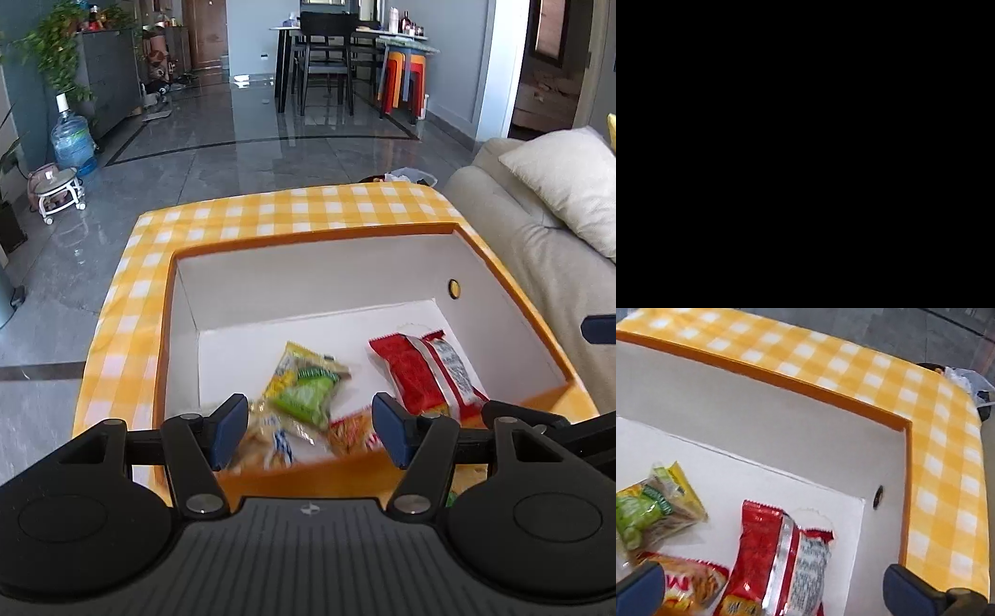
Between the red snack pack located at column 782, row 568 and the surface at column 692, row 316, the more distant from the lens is the surface at column 692, row 316.
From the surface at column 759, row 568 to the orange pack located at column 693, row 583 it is 50 mm.
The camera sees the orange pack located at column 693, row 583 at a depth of 266 mm.
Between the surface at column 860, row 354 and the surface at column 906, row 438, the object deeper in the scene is the surface at column 860, row 354.
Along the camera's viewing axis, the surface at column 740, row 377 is 321 mm out.
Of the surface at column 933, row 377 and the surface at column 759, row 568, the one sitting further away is the surface at column 933, row 377.
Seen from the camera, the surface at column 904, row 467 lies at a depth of 287 mm.
